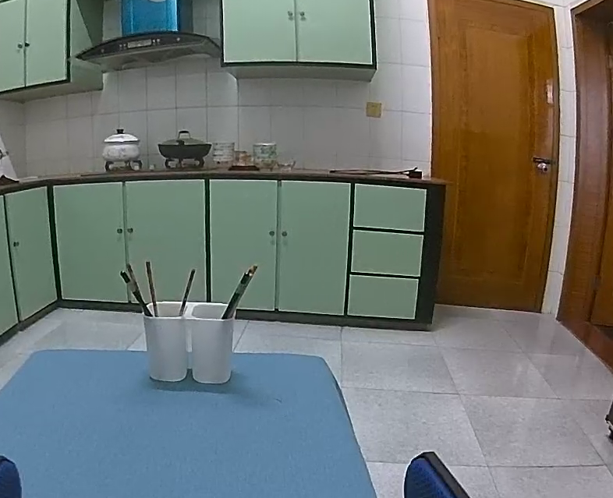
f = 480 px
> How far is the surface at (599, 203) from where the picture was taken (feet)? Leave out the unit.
9
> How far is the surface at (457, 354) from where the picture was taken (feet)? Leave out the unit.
7
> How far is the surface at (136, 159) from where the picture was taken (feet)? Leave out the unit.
9
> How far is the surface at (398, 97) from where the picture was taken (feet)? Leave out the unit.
9
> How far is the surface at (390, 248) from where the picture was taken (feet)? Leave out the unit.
8
